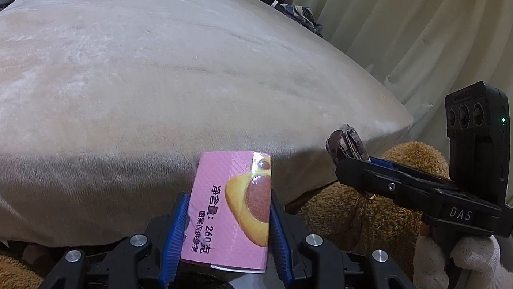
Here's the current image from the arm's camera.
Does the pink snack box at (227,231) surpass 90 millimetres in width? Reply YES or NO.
NO.
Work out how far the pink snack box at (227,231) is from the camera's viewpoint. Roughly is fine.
Around 96 millimetres.
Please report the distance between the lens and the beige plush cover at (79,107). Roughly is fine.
Around 181 millimetres.
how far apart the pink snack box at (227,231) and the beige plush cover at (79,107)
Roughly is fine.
Around 181 millimetres.
